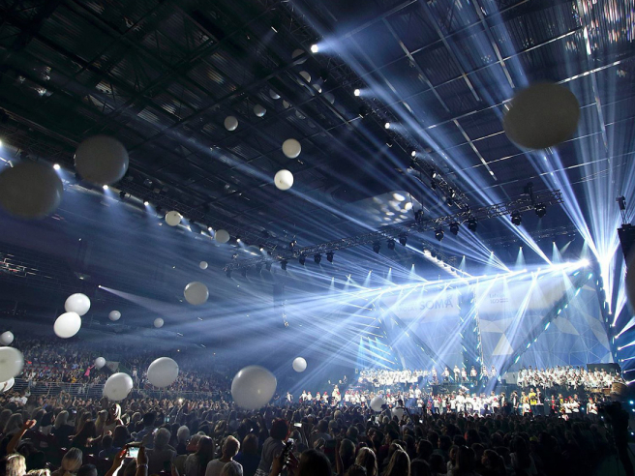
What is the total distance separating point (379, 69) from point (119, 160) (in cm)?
545

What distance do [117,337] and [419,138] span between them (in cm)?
1754

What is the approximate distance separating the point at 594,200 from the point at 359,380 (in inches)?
622

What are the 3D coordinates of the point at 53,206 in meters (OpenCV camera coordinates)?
(-3.52, -0.42, 5.09)

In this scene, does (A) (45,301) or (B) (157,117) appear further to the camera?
(A) (45,301)

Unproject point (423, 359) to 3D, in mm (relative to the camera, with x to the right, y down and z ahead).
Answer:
(6184, 7058, 22280)

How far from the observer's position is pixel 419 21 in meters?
7.07

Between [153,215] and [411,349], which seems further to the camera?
[411,349]

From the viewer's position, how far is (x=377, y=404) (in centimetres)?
1294

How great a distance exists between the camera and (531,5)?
21.8 feet

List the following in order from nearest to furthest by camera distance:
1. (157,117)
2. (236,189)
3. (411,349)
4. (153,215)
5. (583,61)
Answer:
(583,61), (157,117), (236,189), (153,215), (411,349)

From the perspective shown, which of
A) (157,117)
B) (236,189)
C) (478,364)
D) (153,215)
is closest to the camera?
(157,117)

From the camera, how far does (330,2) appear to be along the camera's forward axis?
6.74 meters

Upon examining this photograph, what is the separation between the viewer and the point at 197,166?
1171cm

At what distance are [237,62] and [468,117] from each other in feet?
18.9

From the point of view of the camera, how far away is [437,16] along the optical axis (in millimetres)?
6917

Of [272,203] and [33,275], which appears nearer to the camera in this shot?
[272,203]

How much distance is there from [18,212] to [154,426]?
3.99m

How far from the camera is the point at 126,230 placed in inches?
719

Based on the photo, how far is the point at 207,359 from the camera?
22.0m

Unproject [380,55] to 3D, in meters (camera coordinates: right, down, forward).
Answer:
(1.31, -3.76, 7.73)

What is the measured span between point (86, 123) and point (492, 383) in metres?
19.0

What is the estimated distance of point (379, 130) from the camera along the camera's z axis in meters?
9.17
